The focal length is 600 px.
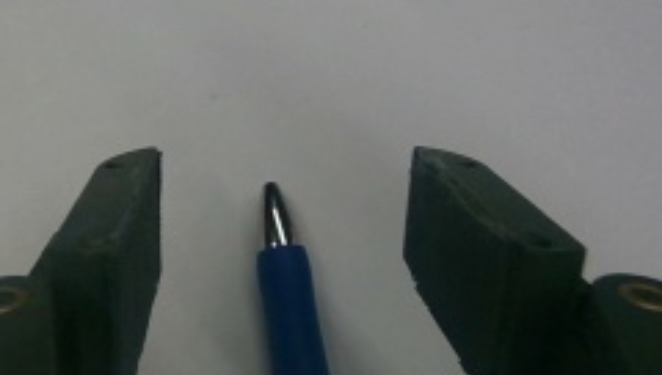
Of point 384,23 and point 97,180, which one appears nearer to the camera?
point 97,180

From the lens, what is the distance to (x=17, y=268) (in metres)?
0.125

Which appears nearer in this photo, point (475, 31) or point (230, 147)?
point (230, 147)

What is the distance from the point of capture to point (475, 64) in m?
0.163

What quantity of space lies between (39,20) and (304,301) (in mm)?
102

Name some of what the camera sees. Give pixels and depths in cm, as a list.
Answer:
- blue pen (296,343): 12.4 cm

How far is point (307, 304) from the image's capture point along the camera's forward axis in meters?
0.128

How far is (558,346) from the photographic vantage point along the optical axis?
2.97 inches

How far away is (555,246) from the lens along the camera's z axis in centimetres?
7.3

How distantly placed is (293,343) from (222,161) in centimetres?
4.6

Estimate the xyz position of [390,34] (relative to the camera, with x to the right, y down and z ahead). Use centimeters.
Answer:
(1.5, -4.1, 16.3)

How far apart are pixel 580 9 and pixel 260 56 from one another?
0.294 ft

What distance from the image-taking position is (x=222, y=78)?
0.494 ft

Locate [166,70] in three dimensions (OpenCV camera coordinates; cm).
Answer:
(-4.2, -3.0, 14.9)

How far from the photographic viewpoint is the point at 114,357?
69mm

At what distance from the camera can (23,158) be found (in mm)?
134

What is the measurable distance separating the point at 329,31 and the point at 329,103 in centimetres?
2.2

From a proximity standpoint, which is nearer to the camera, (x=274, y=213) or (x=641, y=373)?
(x=641, y=373)
